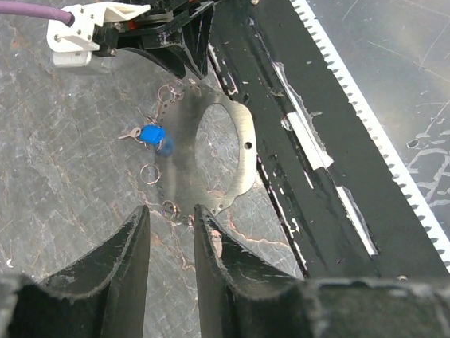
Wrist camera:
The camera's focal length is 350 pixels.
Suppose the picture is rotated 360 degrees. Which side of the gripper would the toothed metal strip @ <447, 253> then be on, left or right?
Right
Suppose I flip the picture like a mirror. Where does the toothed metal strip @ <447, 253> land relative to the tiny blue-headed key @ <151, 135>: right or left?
Left
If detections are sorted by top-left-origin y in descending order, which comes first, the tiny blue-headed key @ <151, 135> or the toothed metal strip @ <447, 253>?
The toothed metal strip
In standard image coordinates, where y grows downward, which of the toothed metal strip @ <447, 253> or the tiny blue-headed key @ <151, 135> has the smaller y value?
The tiny blue-headed key
